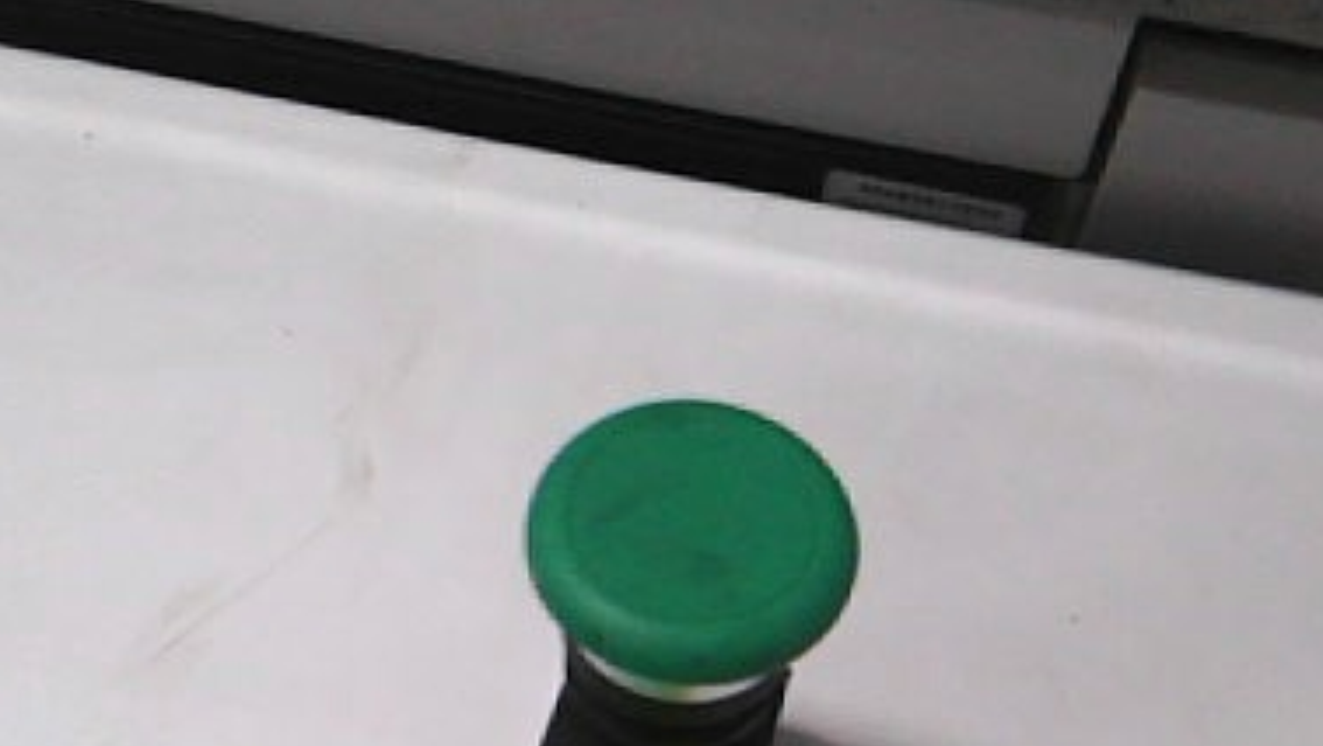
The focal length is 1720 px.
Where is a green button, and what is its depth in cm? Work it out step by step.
Pixel: (687, 523)
Edge pixels: (530, 542), (855, 542)
Apparent size = 855 − 530 = 325 px
Actual size ≈ 3.7 cm
Depth = focal length × actual size / apparent size = 1720 × 3.7 / 325 = 19.6 cm
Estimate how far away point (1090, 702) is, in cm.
27.0
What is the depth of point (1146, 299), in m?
0.322
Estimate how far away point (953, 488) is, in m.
0.295
